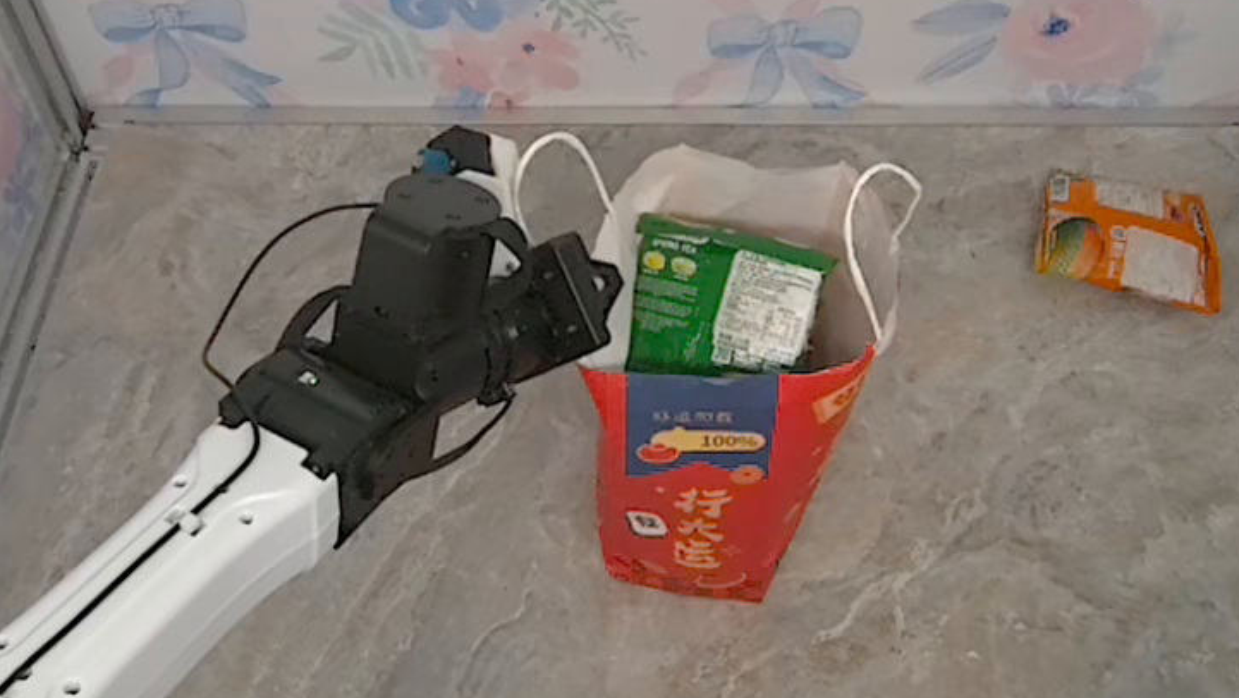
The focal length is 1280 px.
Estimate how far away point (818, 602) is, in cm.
92.9
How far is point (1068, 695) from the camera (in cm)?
88.5
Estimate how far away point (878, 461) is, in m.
0.999
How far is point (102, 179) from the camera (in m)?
1.207
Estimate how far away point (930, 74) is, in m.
1.243
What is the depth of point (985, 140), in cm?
121.8
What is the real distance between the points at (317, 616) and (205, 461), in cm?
41.6
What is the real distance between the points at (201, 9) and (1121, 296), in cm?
85.5
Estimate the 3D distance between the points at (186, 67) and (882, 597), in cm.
80.0
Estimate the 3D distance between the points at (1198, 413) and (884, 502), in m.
0.277
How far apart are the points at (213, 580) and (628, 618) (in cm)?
46.6
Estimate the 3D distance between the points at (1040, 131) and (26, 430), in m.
0.937
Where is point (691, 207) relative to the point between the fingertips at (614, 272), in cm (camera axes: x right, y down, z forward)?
5.3, -4.3, 7.9
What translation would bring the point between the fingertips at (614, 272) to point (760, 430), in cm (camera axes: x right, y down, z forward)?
8.8, 9.5, -2.8
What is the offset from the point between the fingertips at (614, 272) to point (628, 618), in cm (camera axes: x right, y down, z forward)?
1.0, 24.9, 11.4
